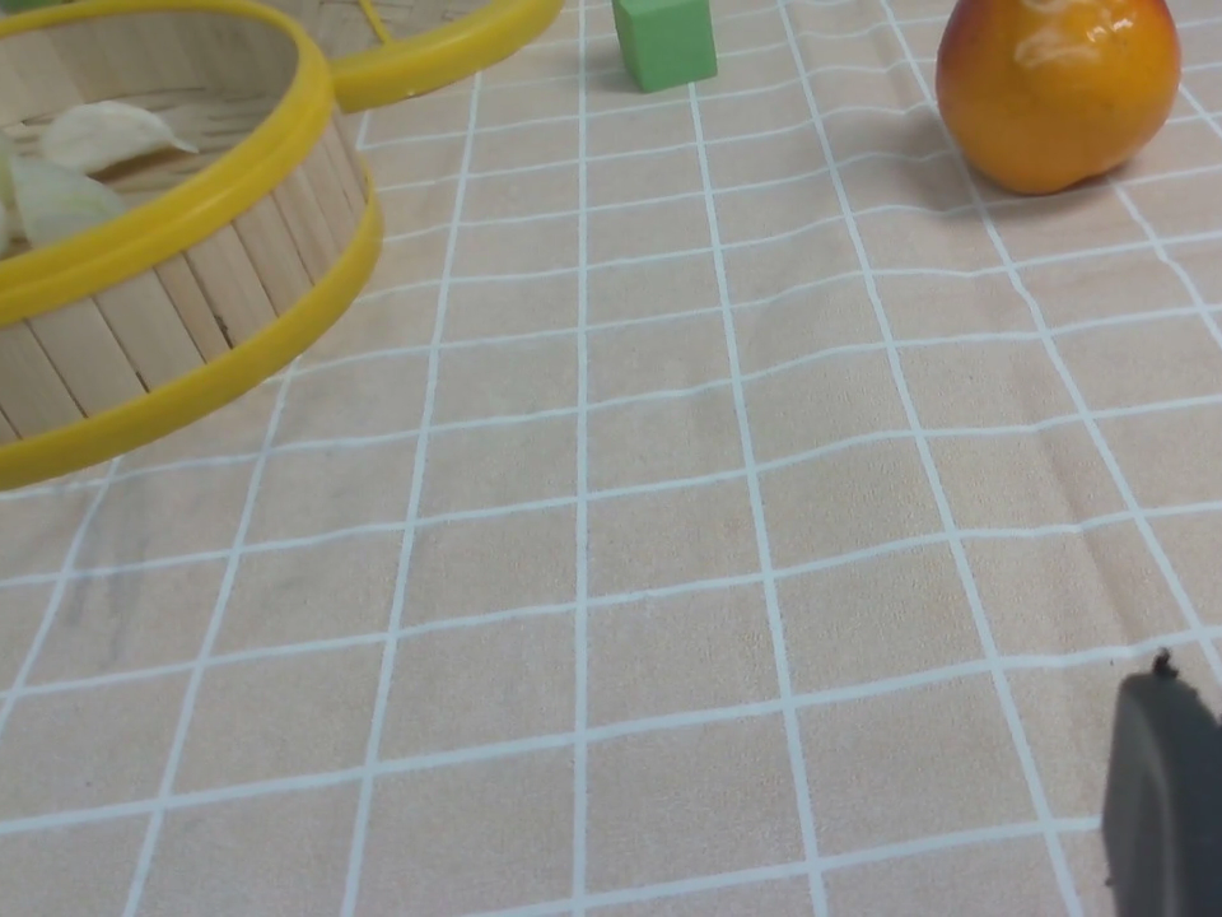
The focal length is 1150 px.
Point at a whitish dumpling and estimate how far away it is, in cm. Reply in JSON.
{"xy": [103, 135], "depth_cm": 42.6}
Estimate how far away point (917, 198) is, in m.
0.415
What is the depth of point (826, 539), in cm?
29.8
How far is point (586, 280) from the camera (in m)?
0.401
